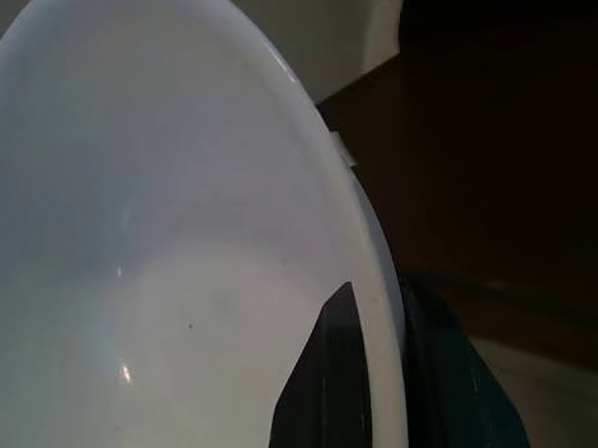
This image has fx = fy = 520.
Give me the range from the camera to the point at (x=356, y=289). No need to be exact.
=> 0.07 m
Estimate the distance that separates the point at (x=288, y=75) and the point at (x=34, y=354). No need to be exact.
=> 0.13 m
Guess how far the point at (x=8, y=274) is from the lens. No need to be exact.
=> 0.15 m
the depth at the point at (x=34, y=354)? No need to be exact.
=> 0.15 m
